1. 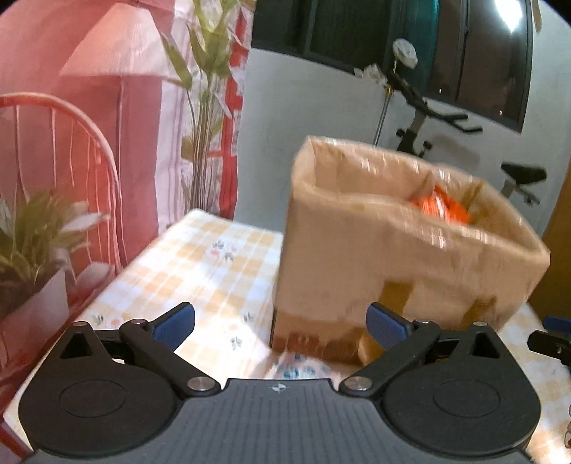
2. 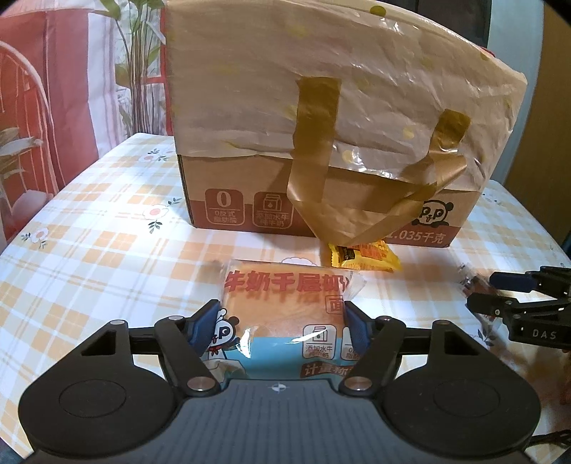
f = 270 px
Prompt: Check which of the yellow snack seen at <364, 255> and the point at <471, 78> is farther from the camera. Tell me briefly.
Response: The yellow snack seen at <364, 255>, by depth.

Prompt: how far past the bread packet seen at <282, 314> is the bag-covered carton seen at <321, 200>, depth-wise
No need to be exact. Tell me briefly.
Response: That's about 68 mm.

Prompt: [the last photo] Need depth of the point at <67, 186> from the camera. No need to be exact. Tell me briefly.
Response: It's about 324 mm away.

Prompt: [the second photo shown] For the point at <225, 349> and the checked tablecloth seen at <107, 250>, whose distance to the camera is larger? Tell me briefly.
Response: The checked tablecloth seen at <107, 250> is further.

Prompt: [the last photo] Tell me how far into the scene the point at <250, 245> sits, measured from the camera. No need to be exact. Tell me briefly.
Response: About 252 mm from the camera.

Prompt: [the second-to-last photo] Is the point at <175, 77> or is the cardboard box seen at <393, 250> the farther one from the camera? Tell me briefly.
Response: The point at <175, 77> is more distant.

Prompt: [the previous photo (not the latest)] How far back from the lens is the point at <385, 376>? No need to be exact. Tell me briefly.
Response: The point at <385, 376> sits about 62 mm away.

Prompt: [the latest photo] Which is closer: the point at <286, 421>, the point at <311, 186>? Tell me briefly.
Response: The point at <286, 421> is closer.

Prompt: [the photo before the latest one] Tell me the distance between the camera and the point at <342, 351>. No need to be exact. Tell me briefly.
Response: Close to 291 mm.

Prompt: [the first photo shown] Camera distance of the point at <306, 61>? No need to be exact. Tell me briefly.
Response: The camera is 1073 mm from the point at <306, 61>.

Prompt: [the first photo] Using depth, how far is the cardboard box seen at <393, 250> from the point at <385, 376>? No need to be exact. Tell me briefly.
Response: About 160 mm.

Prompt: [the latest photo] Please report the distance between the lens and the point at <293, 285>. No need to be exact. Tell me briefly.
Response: The camera is 145 mm from the point at <293, 285>.

